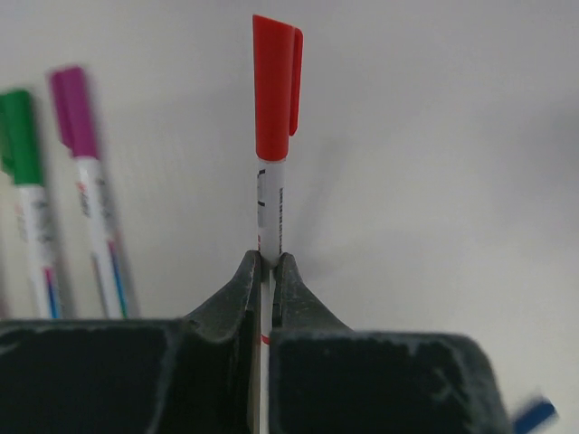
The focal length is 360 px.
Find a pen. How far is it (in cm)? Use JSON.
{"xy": [67, 81], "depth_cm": 15.0}
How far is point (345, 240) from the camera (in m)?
0.199
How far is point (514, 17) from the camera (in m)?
0.247
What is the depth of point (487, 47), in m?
0.238
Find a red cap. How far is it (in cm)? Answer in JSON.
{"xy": [278, 41], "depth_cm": 9.5}
